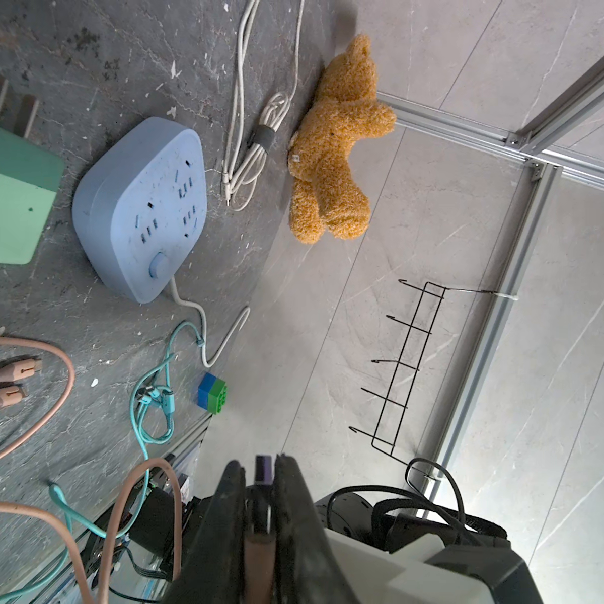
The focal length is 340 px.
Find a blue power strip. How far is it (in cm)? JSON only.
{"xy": [143, 204], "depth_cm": 19.4}
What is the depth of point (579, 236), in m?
0.664
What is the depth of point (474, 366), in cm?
66.0
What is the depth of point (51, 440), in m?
0.243
